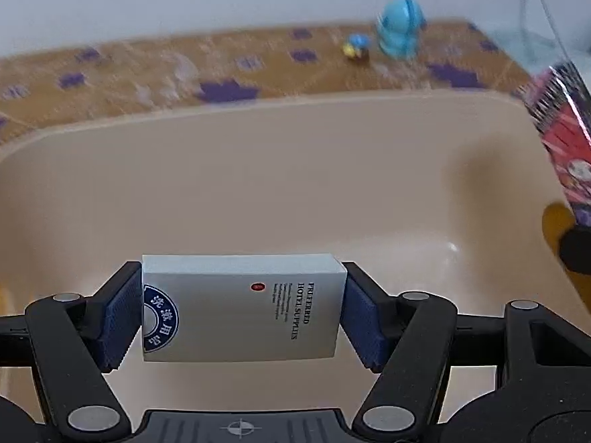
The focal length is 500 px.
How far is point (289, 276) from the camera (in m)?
0.119
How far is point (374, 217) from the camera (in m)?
0.305
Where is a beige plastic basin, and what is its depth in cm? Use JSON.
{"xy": [431, 190], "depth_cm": 29.6}
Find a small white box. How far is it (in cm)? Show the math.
Location: (208, 308)
Edge pixels: (143, 309), (340, 307)
Apparent size = sqrt((340 - 143)^2 + (309 - 307)^2) = 197 px
Physical size: about 5.0 cm
Depth = focal length * physical size / apparent size = 500 * 5.0 / 197 = 12.7 cm
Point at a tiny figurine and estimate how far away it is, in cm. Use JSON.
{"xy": [401, 21], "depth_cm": 51.1}
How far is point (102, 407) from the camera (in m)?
0.063
